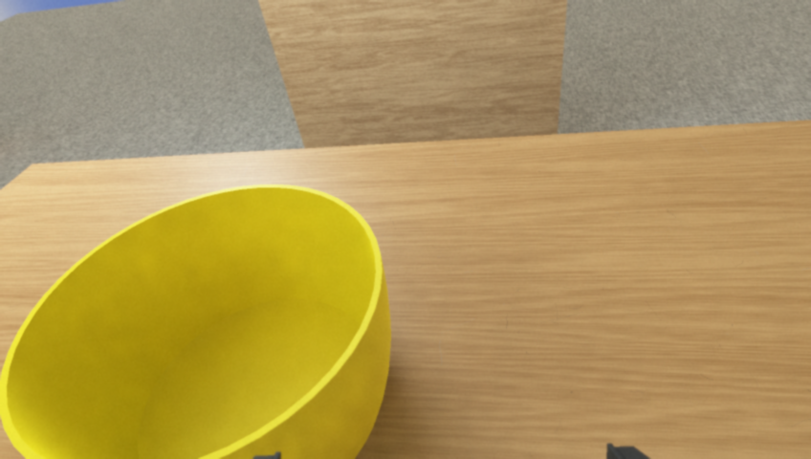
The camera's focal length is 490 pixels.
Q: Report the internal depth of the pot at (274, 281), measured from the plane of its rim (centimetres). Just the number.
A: 7.3
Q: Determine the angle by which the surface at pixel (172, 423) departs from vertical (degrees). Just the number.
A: 90
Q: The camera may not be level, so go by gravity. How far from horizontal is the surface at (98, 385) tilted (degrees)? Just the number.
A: 79
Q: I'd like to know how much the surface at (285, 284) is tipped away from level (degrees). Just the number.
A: 73
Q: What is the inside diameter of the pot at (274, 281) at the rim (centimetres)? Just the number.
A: 14.2
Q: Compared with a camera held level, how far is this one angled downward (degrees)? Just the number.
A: 40
